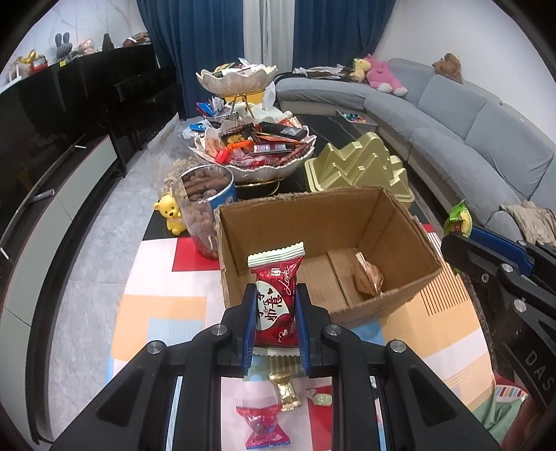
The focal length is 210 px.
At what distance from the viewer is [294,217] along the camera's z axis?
0.278 m

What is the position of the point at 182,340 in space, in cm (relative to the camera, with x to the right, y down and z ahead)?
(-14.3, 16.1, 27.8)

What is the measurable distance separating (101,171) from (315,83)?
1.782 metres

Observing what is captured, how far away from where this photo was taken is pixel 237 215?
0.828ft

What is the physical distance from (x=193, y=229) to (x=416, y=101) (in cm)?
222.0

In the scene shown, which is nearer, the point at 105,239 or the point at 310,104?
the point at 105,239

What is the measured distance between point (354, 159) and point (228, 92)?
12.12 inches

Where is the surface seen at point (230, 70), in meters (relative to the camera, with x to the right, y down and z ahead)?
(-0.103, -0.378, 0.372)

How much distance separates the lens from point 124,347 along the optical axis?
257 mm

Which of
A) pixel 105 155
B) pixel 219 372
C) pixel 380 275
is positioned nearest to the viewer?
pixel 219 372

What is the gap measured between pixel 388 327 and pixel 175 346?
0.327m

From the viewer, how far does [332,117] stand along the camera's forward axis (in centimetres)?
88.2

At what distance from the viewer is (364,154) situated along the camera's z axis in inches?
12.30

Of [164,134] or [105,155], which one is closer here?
[164,134]

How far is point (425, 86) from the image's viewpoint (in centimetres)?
125.1

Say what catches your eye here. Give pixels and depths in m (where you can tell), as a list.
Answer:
- desk [163, 309]: 0.310 m
- red candy [263, 428]
- box [389, 222]: 0.278 m
- red snack [275, 305]: 0.108 m

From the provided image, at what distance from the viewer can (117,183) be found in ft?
4.232

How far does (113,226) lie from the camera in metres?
1.000
